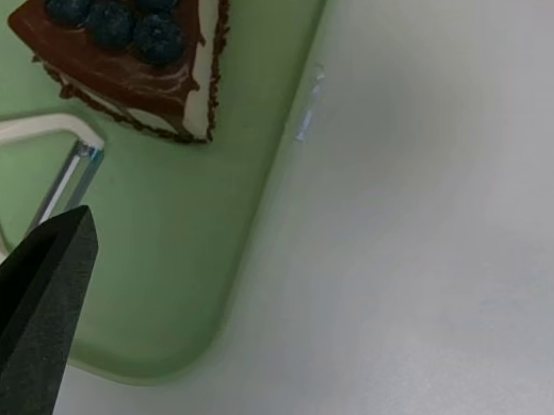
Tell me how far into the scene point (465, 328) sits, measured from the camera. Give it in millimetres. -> 265
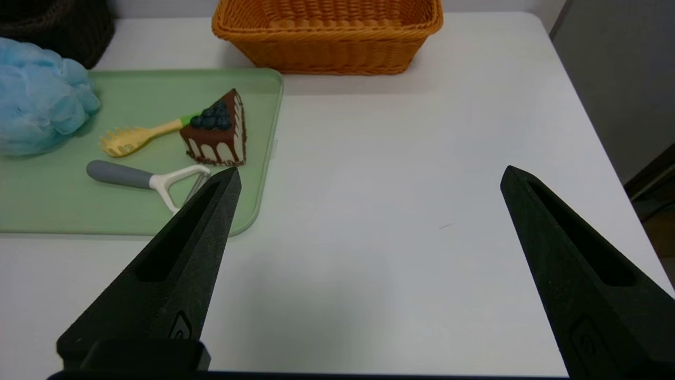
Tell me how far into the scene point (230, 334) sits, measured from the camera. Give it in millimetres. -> 305
